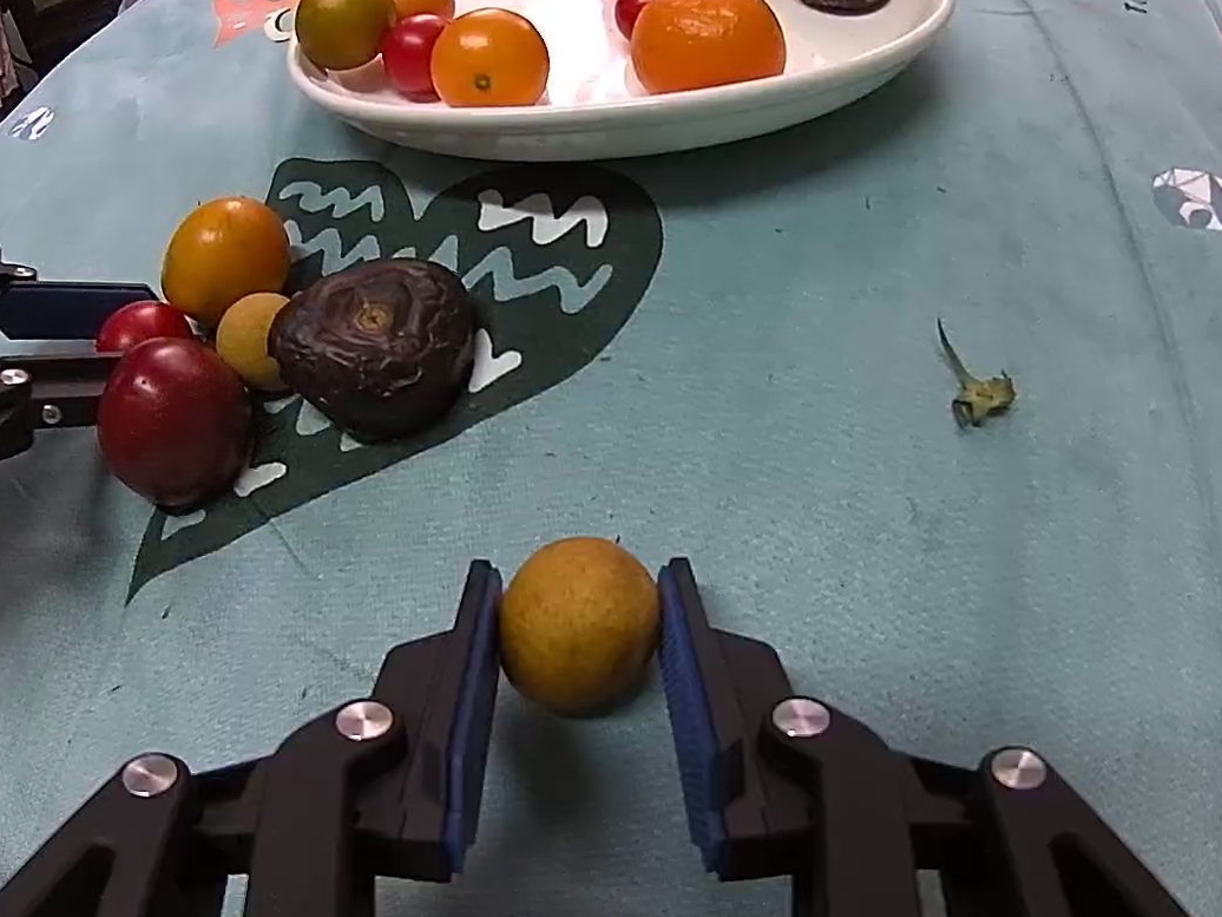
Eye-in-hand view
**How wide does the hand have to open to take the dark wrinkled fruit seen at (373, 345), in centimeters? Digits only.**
4.6

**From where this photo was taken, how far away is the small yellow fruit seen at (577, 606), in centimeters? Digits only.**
10.6

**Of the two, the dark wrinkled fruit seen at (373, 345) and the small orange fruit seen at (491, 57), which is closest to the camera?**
dark wrinkled fruit

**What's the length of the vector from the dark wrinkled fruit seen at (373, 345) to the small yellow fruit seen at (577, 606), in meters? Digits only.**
0.080

